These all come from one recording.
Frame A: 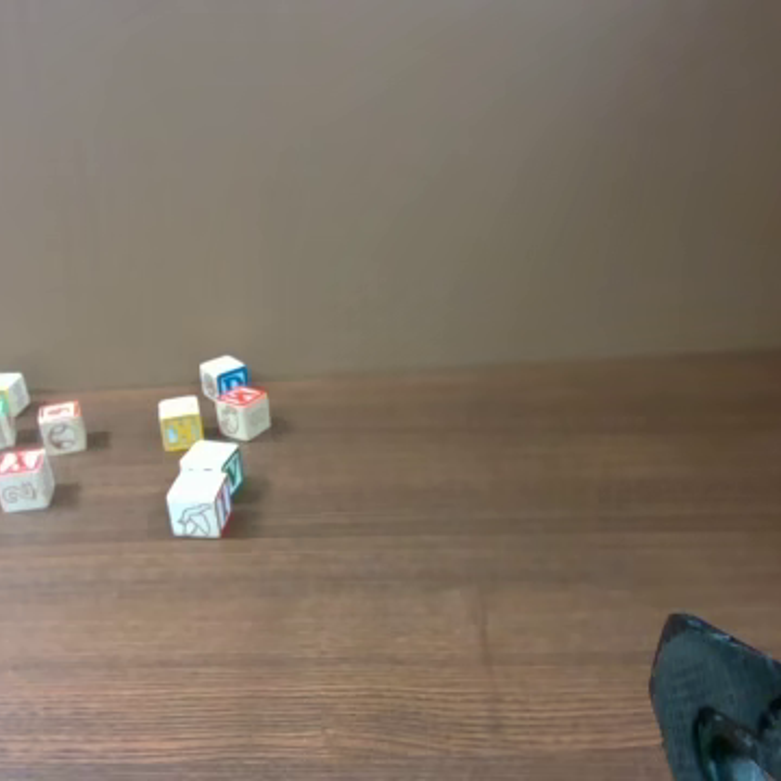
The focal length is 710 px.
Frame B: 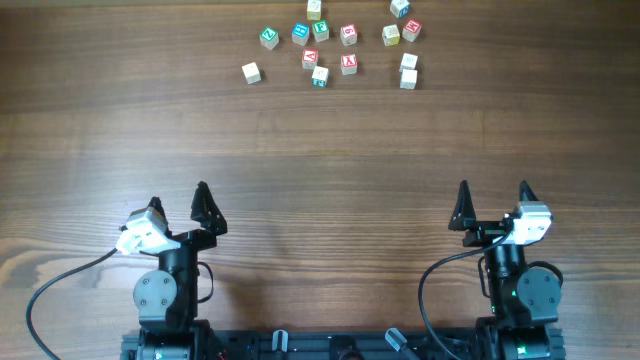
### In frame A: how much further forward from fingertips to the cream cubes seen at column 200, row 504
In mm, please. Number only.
280

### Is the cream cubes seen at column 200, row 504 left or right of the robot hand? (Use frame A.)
left

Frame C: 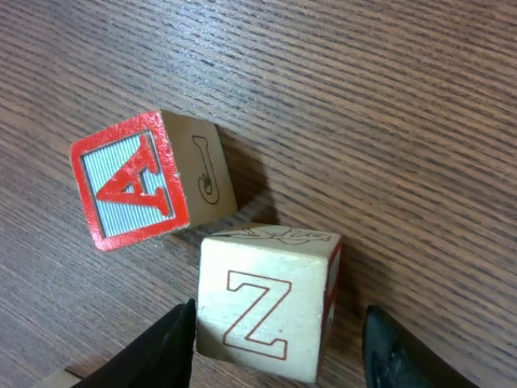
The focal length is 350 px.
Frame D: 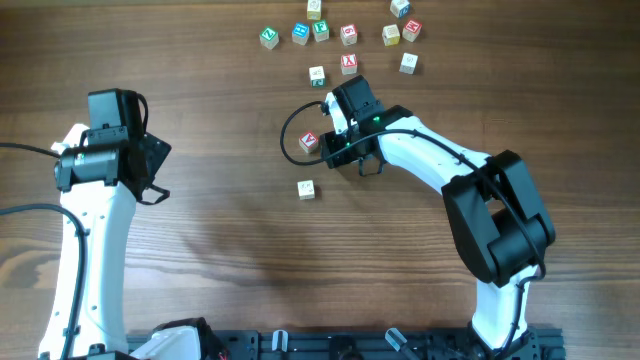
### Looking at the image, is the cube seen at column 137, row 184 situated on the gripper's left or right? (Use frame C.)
left

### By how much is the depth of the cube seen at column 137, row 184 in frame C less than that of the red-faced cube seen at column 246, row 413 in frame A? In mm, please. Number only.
444

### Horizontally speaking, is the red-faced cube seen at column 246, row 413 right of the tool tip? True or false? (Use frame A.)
false

